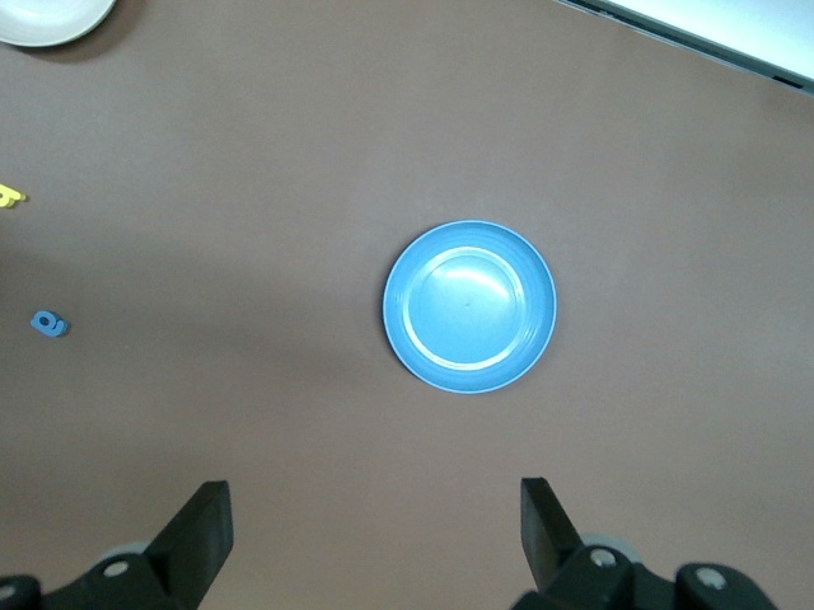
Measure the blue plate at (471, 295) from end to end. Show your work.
True span ≈ 19.7 cm
Edges: (469, 220), (469, 393)
Span in the image = 393 - 220 = 173 px
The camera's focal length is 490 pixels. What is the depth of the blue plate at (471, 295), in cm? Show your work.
Distance = focal length × true span / span in the image = 490 × 19.7 / 173 = 55.8 cm
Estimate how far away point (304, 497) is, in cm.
58.8
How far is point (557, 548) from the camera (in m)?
0.114
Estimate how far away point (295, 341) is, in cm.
57.2
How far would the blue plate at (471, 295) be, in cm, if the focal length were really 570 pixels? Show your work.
Distance = focal length × true span / span in the image = 570 × 19.7 / 173 = 64.9 cm
